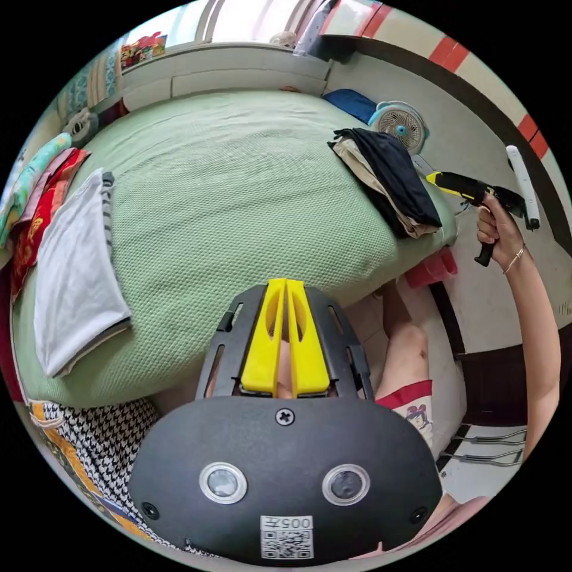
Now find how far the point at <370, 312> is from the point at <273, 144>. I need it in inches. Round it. approx 32 in
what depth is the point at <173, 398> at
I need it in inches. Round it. Roughly 18 in from the viewpoint.
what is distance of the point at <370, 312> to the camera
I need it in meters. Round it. I'd estimate 0.78 m.
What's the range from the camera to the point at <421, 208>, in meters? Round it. Around 0.26 m.
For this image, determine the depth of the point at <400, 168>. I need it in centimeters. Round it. The point at <400, 168> sits about 28 cm away.
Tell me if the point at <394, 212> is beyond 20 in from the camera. No
